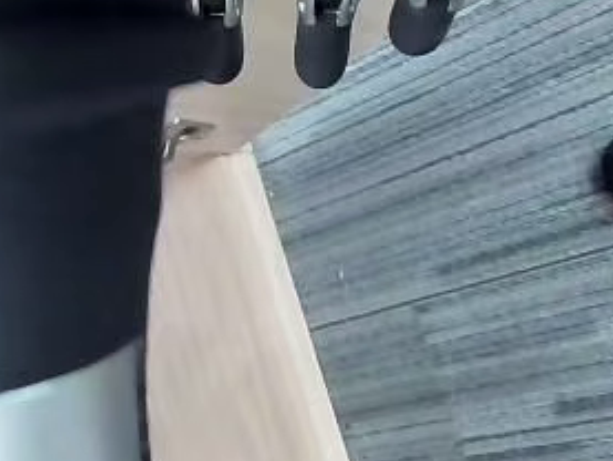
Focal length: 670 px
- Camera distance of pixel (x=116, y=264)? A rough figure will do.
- 2 inches
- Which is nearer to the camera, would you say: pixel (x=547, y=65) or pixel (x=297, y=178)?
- Pixel (x=547, y=65)
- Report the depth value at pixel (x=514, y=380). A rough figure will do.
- 24 inches
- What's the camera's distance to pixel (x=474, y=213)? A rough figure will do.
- 24 inches
